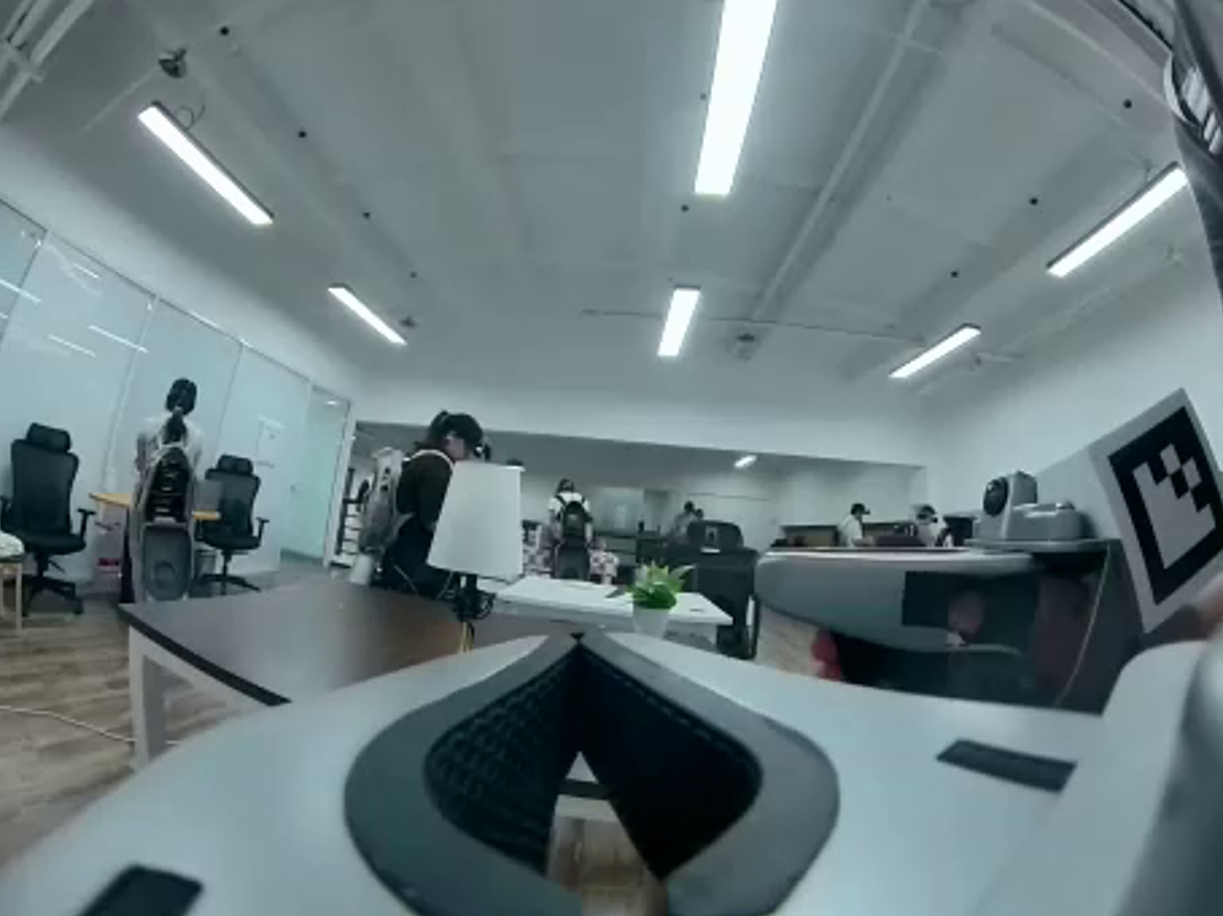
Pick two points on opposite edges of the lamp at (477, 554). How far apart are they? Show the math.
True size: about 14.8 cm
Edges: (429, 554), (521, 554)
Size in the image = 521 - 429 = 92 px
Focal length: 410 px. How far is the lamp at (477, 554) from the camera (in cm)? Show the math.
Distance = focal length * true size / size in the image = 410 * 14.8 / 92 = 66.0 cm
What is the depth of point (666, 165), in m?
2.647
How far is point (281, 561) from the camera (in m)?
4.528
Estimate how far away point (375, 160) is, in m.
2.809
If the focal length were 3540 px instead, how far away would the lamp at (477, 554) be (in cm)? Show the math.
Distance = focal length * true size / size in the image = 3540 * 14.8 / 92 = 569.5 cm
